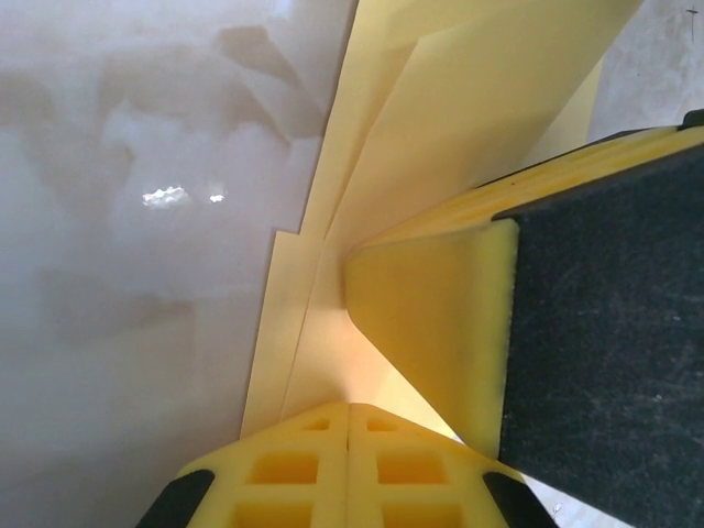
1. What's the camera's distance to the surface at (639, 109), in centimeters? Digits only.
15.5
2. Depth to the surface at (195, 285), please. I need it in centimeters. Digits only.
7.3
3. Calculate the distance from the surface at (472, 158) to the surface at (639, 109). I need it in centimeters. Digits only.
9.3
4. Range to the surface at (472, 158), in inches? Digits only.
4.3
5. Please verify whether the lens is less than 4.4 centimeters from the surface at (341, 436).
No.
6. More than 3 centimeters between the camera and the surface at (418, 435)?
Yes.
